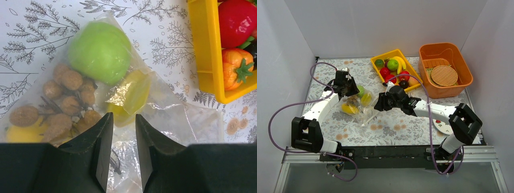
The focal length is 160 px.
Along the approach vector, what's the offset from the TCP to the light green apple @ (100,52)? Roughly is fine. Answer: 69 millimetres.
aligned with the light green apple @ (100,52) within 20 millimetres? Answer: No.
